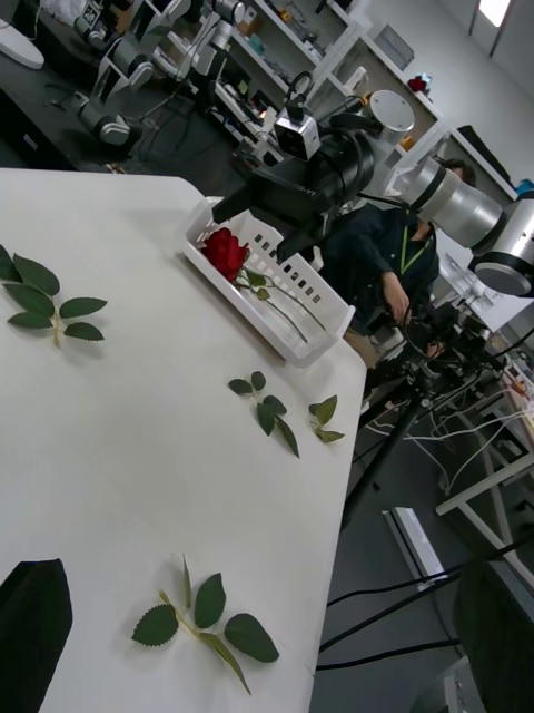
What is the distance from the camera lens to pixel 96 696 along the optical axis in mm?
305

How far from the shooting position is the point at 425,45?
4.600 metres

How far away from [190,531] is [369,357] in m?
0.964

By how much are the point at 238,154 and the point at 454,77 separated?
2.421 meters

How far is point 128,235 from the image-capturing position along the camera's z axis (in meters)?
0.773

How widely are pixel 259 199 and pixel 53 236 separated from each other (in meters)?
0.309

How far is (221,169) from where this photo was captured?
4404 millimetres

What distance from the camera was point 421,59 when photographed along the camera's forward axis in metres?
4.648

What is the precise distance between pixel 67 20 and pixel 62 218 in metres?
4.258

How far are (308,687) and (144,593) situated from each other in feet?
0.652

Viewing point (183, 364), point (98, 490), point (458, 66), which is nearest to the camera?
point (98, 490)

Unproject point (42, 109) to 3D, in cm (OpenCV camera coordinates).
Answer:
(-116.7, -130.1, 227.2)

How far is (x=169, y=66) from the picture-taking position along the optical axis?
4.358m

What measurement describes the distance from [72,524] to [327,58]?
5891 mm

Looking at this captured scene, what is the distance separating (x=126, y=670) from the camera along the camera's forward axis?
0.329 meters

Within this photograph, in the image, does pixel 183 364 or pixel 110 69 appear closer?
pixel 183 364

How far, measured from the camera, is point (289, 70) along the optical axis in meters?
5.038

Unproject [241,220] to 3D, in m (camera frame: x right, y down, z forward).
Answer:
(-0.053, -0.320, 1.020)

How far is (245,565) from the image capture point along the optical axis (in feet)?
1.552

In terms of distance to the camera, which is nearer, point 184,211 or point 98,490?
point 98,490

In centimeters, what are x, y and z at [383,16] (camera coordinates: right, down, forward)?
(128.6, -369.4, 467.6)

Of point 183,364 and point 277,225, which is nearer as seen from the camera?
point 277,225

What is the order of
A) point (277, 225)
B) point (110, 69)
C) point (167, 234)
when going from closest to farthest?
point (277, 225) → point (167, 234) → point (110, 69)
